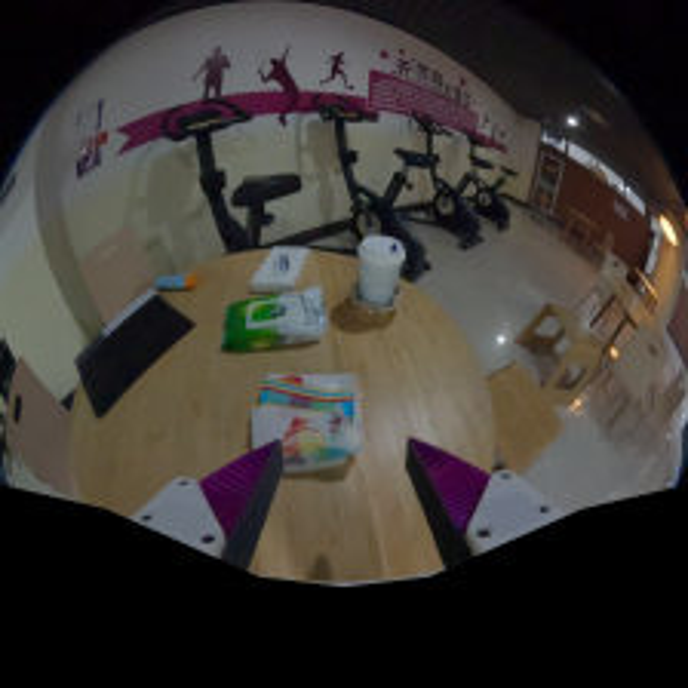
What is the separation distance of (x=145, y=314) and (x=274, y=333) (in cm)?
37.1

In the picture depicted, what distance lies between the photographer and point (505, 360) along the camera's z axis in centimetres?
162.2

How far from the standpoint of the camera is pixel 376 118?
1.577 metres

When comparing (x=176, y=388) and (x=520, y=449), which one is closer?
(x=176, y=388)

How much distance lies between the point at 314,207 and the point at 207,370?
2.272m

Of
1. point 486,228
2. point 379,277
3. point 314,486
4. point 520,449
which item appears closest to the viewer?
point 314,486

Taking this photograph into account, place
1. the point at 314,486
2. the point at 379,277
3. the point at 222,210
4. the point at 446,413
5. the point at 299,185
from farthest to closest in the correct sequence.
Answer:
the point at 222,210
the point at 299,185
the point at 379,277
the point at 446,413
the point at 314,486

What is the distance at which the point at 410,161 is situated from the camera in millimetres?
1388

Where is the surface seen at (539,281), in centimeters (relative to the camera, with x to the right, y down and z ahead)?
(224.1, -71.3, 242.9)

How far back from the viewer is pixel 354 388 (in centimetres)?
41.1

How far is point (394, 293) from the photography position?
0.551 m

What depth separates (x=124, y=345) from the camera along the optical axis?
1.511 feet

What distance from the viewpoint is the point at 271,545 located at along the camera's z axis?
26.5cm

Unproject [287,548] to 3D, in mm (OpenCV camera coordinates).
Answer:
(-74, 265, 265)

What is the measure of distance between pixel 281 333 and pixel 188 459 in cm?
27.4

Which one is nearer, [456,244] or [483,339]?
[483,339]

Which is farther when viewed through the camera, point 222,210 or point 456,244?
point 456,244

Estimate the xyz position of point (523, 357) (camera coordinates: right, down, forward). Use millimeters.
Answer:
(1291, 107, 1622)

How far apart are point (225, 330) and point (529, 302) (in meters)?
2.626

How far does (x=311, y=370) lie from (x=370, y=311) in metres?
0.175

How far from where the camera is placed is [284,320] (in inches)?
19.22

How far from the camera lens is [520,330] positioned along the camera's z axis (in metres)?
1.847

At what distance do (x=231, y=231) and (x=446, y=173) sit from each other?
3348mm
